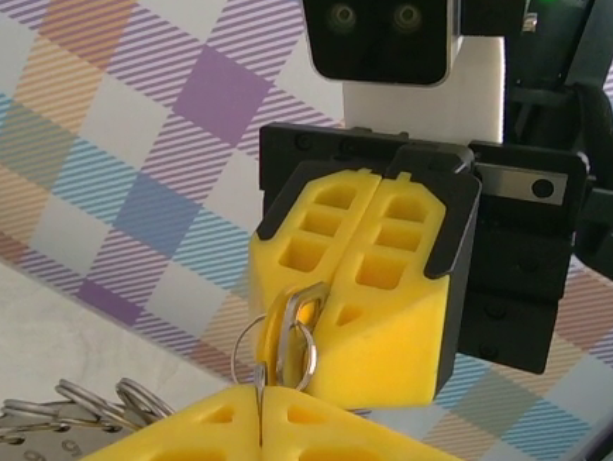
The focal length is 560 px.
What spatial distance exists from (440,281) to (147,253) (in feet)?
2.072

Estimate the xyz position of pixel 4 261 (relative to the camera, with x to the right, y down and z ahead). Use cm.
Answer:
(-41.0, 4.3, 71.9)

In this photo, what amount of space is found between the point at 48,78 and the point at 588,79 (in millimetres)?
581

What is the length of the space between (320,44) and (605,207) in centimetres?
14.9

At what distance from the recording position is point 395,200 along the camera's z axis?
5.88 inches

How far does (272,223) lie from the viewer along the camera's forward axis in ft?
0.481

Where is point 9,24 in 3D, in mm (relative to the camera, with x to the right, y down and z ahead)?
(-341, -236, 596)

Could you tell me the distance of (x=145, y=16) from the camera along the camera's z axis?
59.3 cm

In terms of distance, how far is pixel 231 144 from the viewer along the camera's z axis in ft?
2.142

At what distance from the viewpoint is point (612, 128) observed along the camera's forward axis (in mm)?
239

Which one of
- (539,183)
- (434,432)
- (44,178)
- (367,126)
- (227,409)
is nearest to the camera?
(227,409)

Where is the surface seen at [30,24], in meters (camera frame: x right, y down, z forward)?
(-0.315, -0.235, 0.596)

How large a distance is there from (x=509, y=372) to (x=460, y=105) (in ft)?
2.216

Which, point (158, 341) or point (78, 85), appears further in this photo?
point (158, 341)

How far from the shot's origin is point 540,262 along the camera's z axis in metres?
0.173

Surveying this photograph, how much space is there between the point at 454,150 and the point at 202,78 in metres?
0.509

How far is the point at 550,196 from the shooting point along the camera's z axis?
17.0cm

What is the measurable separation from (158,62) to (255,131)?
0.448 feet

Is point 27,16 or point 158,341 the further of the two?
point 158,341

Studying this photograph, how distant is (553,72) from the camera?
0.229 meters

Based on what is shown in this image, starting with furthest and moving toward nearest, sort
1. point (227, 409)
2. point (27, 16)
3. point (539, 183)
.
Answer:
point (27, 16) > point (539, 183) > point (227, 409)

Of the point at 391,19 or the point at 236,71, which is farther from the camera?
the point at 236,71

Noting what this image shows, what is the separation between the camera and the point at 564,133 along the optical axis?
0.805 feet
